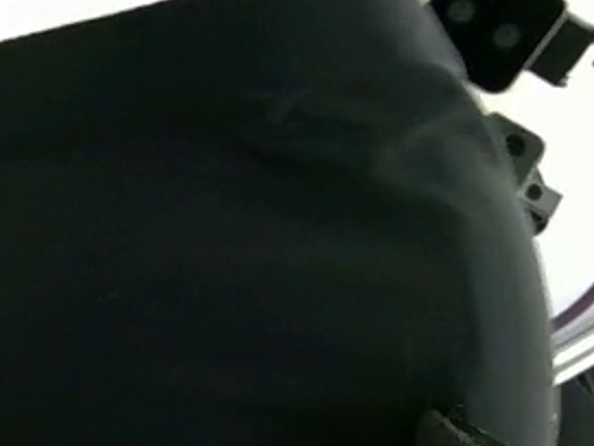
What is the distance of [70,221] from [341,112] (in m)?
0.046

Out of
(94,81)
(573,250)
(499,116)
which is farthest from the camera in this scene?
(573,250)

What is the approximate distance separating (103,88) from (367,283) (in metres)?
0.052

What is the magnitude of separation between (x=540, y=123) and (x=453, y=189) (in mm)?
696

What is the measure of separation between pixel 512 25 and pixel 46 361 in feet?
0.753

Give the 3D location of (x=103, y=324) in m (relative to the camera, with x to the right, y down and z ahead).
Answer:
(-0.032, 0.017, 0.137)

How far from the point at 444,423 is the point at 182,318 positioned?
1.73 inches

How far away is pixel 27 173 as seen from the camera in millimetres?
135

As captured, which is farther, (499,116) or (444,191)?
(499,116)

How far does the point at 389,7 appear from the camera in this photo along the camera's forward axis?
0.140 metres

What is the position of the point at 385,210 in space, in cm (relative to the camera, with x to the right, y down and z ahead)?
(1.4, -0.2, 14.1)

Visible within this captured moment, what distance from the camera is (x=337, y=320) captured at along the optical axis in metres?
0.140

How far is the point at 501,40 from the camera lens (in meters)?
0.319

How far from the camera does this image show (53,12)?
71.2 cm

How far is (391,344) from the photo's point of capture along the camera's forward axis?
0.141 meters

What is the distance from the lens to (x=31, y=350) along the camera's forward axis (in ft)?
0.452

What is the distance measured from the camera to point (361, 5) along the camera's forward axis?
0.453ft

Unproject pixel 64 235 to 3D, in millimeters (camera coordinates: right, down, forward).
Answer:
(-38, 2, 135)

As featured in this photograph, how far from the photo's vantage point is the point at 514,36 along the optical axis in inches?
12.51

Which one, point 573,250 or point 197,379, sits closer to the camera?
point 197,379

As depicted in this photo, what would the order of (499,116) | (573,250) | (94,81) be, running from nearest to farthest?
1. (94,81)
2. (499,116)
3. (573,250)
